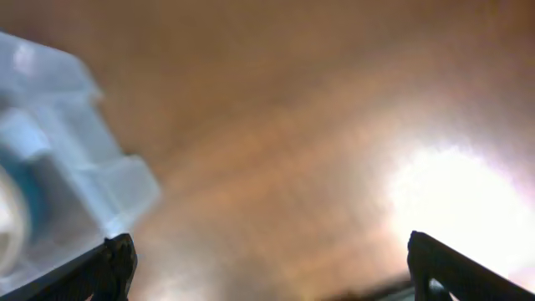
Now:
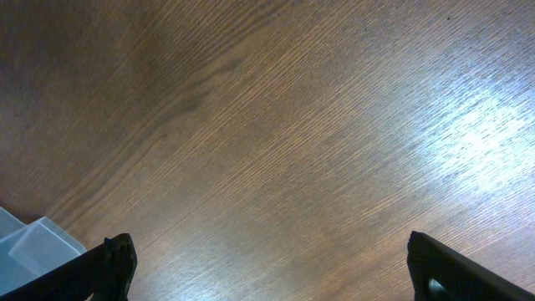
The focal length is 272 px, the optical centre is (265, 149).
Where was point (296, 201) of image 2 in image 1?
[330, 174]
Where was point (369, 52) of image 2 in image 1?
[402, 84]
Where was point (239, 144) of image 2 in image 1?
[303, 125]
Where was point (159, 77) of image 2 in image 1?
[263, 67]
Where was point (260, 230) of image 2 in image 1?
[298, 192]
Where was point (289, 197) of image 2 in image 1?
[326, 171]
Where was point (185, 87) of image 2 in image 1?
[279, 78]
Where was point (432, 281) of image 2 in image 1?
on the gripper
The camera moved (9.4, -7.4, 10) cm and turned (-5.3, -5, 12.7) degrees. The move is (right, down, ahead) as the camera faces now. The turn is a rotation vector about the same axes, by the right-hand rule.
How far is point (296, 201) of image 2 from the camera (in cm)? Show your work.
Same point in image 1: (330, 174)
Lens distortion: small
Without the rotation = (330, 174) rotated by (5.3, 5, -12.7) degrees = (357, 131)
Disparity in y = 131 - 201 = -70 px
Pixels from centre = 131 - 149 = -18 px
Depth = (focal length * move down - pixels from centre * move ahead) / disparity = (272 * (-7.4) - (-18) * 10) / (-70) = (-2012.8 - (-180)) / (-70) = -1832.8 / (-70) = 26.2 cm
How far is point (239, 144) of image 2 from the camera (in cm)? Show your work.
Same point in image 1: (303, 125)
Lens distortion: small
Without the rotation = (303, 125) rotated by (5.3, 5, -12.7) degrees = (319, 88)
Disparity in x = 319 - 239 = 80 px
Pixels from centre = 319 - 265 = 54 px
Depth = (focal length * move right - pixels from centre * move ahead) / disparity = (272 * 9.4 - 54 * 10) / 80 = (2556.8 - 540) / 80 = 2016.8 / 80 = 25.2 cm
